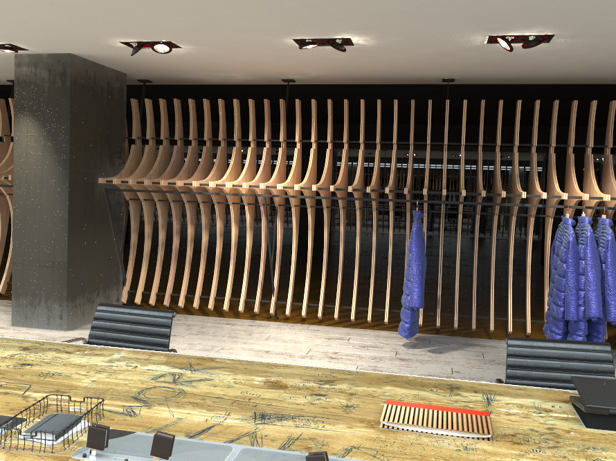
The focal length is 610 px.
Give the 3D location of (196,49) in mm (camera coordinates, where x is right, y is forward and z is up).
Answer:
(-1031, 5649, 1683)

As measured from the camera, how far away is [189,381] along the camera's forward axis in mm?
2482

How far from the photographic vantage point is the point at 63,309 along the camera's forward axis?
6212 mm

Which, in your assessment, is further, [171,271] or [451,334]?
[171,271]

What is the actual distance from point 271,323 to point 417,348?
5.62 feet

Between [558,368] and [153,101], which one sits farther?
[153,101]

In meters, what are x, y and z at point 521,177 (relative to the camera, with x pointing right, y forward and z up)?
(4.51, 12.93, 1.11)

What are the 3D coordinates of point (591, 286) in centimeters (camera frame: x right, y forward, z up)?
(248, 539, -49)

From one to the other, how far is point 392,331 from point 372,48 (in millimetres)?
3056

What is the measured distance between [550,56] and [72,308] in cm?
522

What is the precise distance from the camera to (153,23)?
15.6 ft

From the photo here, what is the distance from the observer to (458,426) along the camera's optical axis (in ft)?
6.71

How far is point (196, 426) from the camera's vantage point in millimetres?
2026

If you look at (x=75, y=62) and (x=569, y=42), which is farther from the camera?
(x=75, y=62)

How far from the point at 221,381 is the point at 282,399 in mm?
319

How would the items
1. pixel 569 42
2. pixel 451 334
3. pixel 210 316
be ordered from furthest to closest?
pixel 210 316 → pixel 451 334 → pixel 569 42

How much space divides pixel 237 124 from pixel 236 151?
1.02ft

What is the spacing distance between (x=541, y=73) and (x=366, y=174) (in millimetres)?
7441

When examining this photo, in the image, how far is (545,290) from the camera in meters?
6.46

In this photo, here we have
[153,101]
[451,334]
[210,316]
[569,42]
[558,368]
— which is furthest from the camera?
[153,101]

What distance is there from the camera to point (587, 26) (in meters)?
4.44

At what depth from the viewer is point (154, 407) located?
2185 millimetres

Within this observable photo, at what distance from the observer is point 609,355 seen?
2855mm
